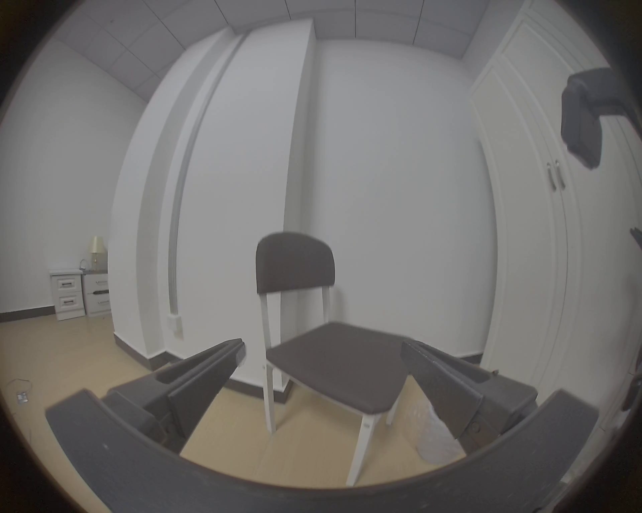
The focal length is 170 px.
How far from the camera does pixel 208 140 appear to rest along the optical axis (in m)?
0.722

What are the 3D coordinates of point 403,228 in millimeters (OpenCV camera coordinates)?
(448, -157, 888)

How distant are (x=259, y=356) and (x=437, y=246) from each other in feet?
3.545

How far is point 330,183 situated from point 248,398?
3.997 feet

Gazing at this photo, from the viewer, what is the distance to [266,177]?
68.1 cm

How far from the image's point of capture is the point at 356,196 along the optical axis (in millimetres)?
916

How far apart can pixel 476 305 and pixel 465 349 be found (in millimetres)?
303

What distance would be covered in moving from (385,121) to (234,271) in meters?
1.235

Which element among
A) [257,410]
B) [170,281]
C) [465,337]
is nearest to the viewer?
[257,410]

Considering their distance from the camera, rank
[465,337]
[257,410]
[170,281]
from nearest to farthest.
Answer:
[257,410] < [170,281] < [465,337]

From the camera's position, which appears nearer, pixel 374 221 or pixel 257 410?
pixel 257 410

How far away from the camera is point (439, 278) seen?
866 millimetres

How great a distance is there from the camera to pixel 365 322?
91.4 cm

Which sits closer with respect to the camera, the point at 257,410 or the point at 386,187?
the point at 257,410

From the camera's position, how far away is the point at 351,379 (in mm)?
339

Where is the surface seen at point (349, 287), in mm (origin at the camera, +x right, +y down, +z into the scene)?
(151, 164, 923)

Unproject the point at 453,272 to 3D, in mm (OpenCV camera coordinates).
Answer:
(771, 87, 855)

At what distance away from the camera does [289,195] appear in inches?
28.13

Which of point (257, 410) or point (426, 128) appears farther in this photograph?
point (426, 128)

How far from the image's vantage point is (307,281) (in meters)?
0.611

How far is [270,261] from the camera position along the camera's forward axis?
1.619 ft

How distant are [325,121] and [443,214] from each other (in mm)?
929

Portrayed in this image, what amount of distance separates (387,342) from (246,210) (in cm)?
74.9
